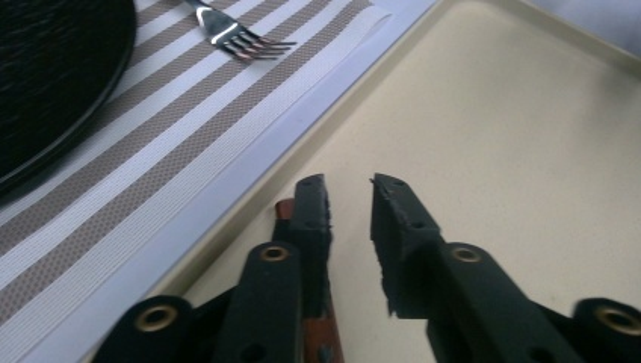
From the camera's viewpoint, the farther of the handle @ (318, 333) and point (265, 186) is point (265, 186).
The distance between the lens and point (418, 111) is one hundred ninety millimetres.
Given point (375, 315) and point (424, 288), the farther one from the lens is point (375, 315).
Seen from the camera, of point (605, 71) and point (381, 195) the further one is point (605, 71).
